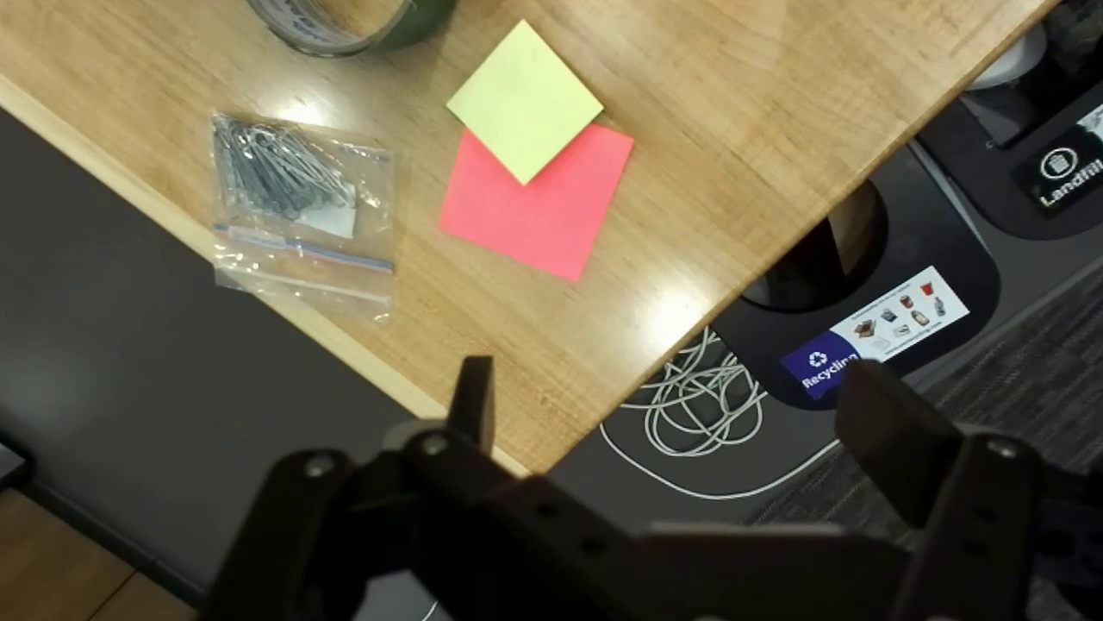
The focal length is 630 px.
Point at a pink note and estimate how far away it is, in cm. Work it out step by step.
Location: (534, 221)
Opposite edges: (458, 153), (605, 211)
Apparent size = √((605 − 458)² + (211 − 153)²) = 158 px
Actual size ≈ 7.6 cm
Distance = focal length × actual size ÷ apparent size = 630 × 7.6 ÷ 158 = 30.3 cm
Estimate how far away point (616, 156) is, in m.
0.29
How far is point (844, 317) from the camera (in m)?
0.78
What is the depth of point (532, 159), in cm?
28.9
